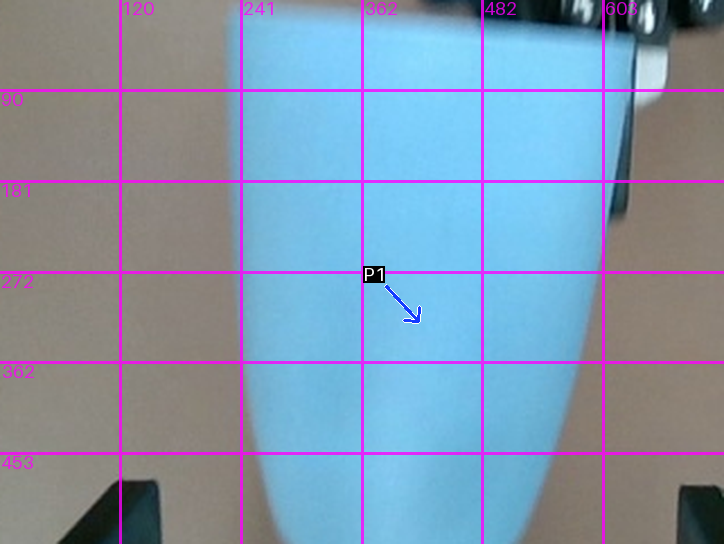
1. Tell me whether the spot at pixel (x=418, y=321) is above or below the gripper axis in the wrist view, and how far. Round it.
3 centimetres up
